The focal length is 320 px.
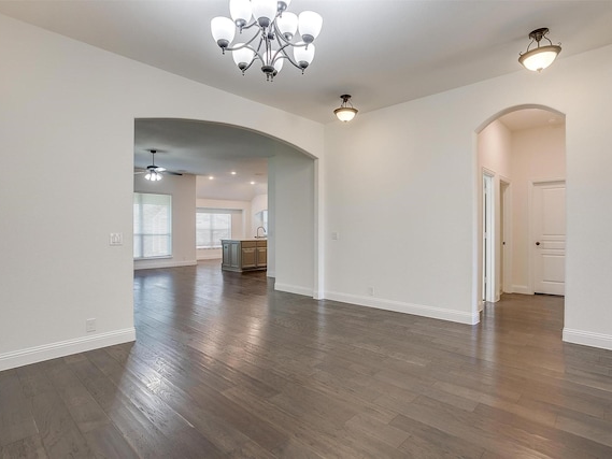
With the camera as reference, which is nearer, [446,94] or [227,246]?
[446,94]

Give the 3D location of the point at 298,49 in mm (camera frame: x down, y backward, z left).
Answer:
(-1386, -2493, 56)

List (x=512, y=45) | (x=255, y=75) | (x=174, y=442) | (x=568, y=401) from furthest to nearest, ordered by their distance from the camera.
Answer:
(x=255, y=75)
(x=512, y=45)
(x=568, y=401)
(x=174, y=442)

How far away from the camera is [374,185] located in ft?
16.5

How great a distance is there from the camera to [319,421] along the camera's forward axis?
2069mm

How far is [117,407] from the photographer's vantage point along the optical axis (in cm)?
224

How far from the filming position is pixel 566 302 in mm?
3468

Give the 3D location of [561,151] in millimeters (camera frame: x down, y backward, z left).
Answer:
(-1369, -5559, -4466)

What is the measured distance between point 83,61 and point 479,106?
4430 mm

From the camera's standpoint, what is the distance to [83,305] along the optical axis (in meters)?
3.25

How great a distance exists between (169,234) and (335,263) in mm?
7143

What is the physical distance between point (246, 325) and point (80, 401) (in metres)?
2.02

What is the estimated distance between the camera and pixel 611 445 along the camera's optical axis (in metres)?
1.81

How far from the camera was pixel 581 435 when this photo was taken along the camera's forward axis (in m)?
1.89

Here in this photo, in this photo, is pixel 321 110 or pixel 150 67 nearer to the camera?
pixel 150 67

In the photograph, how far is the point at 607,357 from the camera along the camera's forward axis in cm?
301

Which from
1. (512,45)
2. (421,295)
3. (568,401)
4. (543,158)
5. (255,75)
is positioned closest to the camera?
(568,401)

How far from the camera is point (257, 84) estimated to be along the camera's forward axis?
4.03 metres

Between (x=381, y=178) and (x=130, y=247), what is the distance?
352 cm

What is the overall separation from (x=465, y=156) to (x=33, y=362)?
5137mm

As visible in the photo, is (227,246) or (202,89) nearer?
(202,89)

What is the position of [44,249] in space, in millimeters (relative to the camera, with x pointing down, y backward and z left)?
(190, -3035, 2423)

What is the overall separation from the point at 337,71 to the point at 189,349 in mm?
3443
